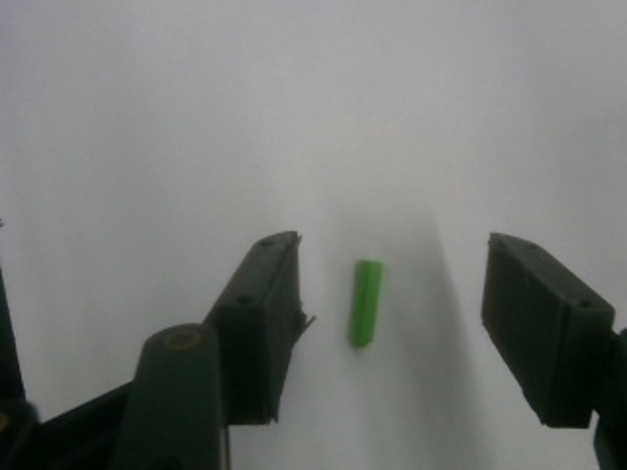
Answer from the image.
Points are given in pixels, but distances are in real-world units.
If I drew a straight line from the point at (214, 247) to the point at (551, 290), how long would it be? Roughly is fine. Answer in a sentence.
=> In the real scene, the point at (214, 247) and the point at (551, 290) are separated by 10 cm, point to point.
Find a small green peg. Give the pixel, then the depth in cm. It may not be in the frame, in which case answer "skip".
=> (365, 302), 13 cm
